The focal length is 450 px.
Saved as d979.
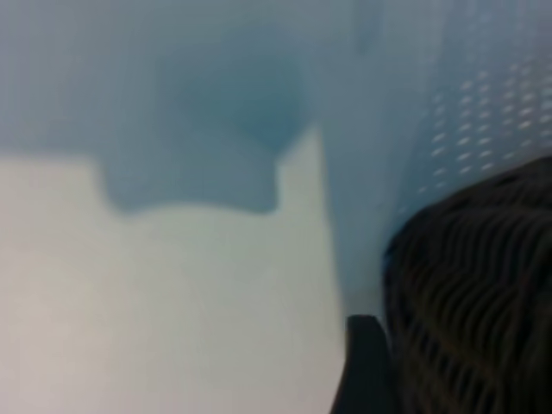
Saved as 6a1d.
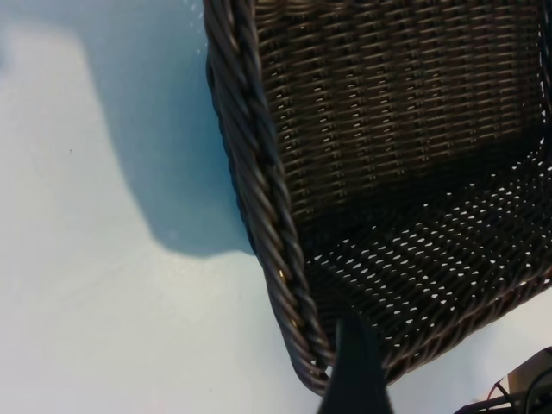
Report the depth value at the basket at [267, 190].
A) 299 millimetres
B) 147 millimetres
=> B)
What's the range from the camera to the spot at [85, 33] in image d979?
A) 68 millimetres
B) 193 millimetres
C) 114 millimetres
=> C)
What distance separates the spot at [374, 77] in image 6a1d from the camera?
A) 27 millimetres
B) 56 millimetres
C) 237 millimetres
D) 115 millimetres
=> C)
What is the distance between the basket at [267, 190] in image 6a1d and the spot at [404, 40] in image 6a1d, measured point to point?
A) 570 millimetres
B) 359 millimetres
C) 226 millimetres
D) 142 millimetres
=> D)
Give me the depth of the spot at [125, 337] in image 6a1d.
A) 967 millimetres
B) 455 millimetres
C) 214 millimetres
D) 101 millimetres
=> C)
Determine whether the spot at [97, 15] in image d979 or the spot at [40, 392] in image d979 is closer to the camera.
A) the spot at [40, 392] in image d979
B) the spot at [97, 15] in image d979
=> B)
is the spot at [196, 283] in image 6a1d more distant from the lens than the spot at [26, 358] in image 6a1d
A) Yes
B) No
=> A)
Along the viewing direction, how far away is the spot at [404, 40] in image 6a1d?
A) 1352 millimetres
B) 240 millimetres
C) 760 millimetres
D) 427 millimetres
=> B)
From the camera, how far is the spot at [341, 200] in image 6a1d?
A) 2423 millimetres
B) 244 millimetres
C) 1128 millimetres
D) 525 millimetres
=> B)
